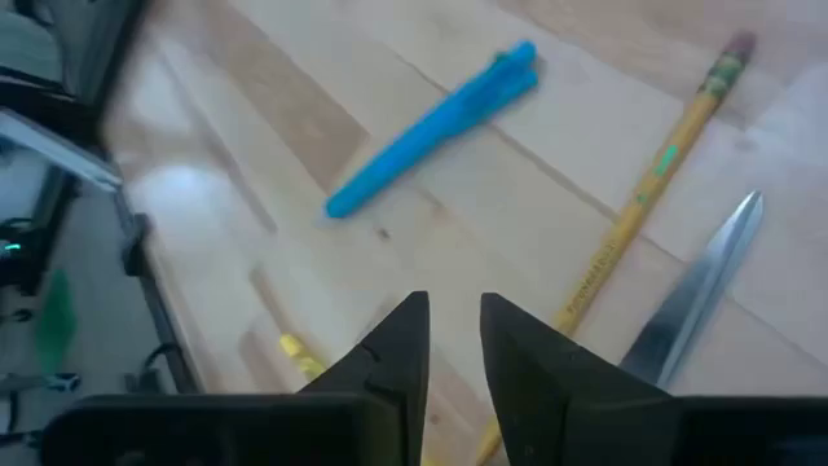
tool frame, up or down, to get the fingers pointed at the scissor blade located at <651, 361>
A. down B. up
A

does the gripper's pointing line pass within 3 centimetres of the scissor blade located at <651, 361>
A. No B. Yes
A

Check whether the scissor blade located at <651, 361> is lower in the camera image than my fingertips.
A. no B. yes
B

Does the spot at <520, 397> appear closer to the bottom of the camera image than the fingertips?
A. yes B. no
A

